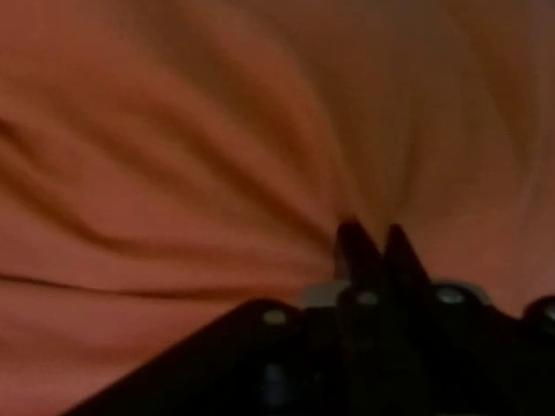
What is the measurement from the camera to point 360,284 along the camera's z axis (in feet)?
0.45

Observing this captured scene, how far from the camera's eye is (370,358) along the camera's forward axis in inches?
4.04

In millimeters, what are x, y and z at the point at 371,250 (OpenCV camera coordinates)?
(21, 10, 153)

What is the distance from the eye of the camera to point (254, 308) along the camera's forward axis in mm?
122

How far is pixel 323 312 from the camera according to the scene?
13.2 centimetres

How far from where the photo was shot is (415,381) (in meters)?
0.10

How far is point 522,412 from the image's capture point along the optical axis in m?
0.09

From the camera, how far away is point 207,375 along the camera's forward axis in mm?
103

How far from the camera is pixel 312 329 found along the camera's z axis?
4.97 inches

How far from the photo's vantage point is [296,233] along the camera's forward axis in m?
0.17
